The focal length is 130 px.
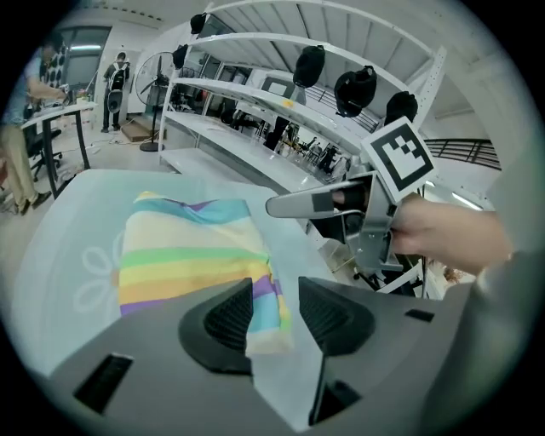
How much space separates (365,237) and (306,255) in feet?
0.608

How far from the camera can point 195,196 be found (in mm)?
273

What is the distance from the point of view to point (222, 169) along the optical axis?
147.3 centimetres

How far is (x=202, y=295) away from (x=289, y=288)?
17.3 cm

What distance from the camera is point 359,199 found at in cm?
11.6

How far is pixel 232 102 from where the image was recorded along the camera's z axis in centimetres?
194.7

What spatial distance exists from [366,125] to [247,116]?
460.7 cm

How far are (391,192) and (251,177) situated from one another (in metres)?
1.568

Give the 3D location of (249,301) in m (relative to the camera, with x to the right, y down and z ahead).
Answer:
(-0.021, 0.078, 0.104)

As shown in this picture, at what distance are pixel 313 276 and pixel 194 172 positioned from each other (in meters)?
1.414

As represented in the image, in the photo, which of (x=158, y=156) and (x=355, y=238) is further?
(x=158, y=156)

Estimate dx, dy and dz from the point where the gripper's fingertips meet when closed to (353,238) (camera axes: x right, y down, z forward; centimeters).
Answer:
(8.7, -2.7, 2.4)

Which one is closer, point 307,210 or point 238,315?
point 238,315

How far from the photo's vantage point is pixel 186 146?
169.3 cm

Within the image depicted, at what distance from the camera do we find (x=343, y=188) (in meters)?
0.120

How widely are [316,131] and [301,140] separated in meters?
5.197

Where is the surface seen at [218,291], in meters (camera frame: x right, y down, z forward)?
(-0.040, 0.056, 0.083)

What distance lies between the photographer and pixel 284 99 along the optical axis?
55.0cm

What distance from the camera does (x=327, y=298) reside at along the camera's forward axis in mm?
68

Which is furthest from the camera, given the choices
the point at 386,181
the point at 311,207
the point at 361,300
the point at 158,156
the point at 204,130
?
the point at 158,156

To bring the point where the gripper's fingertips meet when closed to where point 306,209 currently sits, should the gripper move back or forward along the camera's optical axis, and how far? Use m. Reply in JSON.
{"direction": "forward", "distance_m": 0.025}

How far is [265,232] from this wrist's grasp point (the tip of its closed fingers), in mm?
184

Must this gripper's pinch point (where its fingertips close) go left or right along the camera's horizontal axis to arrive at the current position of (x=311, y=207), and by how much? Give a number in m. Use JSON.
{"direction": "right", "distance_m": 0.033}

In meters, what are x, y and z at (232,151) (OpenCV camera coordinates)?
(-0.281, -0.456, 0.811)

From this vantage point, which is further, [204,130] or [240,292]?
[204,130]

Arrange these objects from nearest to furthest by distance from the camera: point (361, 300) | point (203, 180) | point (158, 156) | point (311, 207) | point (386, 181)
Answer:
point (361, 300) → point (386, 181) → point (311, 207) → point (203, 180) → point (158, 156)

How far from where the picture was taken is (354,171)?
0.112m
